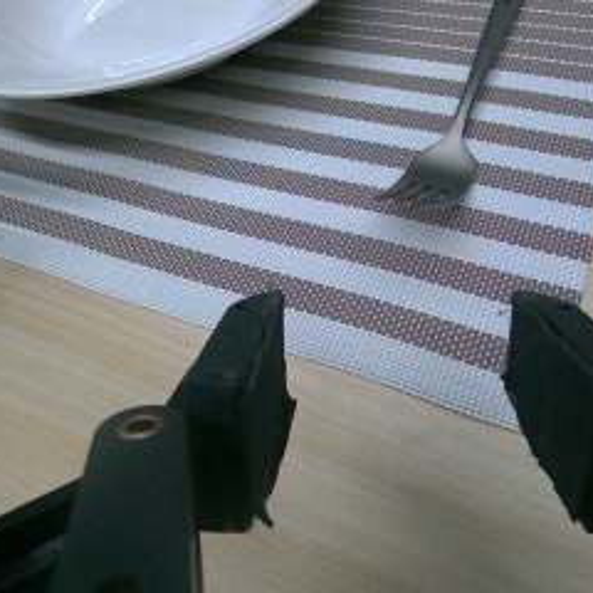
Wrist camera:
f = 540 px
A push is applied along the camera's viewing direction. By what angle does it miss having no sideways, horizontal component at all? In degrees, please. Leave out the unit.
37
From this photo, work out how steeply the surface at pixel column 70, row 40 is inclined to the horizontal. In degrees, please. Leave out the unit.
4
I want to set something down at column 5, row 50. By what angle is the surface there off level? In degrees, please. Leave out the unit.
39
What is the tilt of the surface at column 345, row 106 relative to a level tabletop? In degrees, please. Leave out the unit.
0
